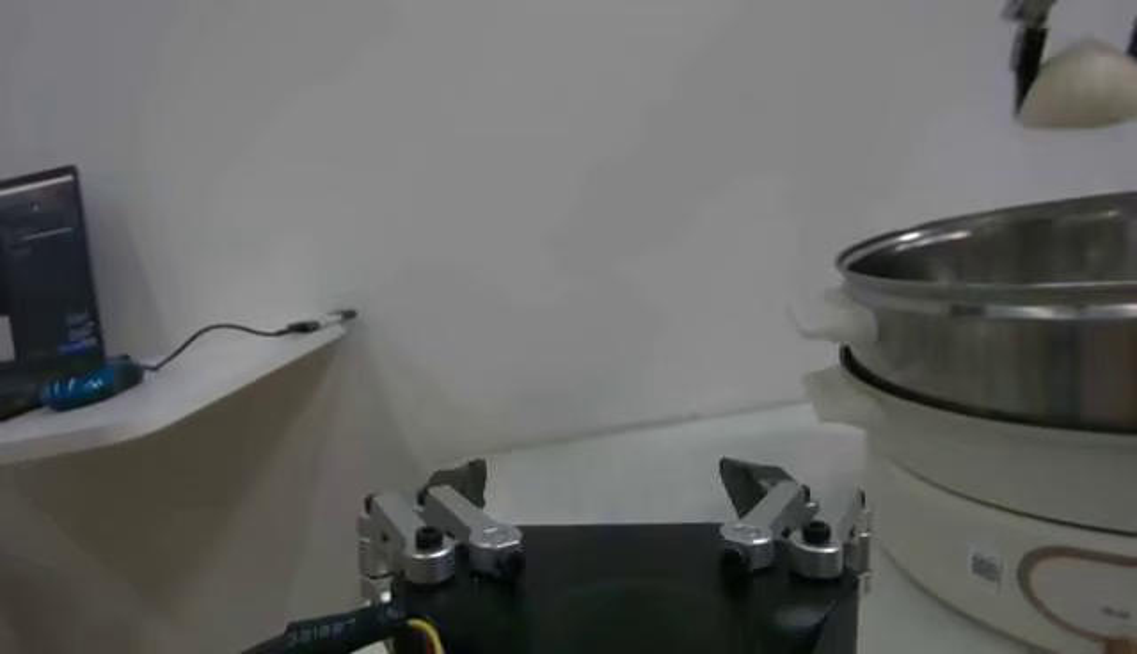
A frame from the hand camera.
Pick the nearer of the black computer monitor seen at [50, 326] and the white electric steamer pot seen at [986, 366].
white electric steamer pot
